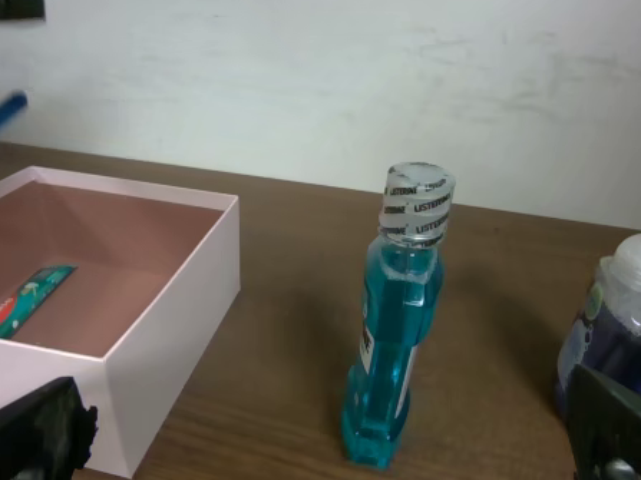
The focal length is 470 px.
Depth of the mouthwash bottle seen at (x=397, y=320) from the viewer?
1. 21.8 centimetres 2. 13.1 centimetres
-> 1
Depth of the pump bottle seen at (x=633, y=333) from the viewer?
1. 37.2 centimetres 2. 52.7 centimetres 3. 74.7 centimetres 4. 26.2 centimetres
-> 4
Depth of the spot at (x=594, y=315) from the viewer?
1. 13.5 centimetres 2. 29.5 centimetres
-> 2
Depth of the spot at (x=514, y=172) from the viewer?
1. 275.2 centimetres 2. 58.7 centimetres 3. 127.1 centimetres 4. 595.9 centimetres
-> 2
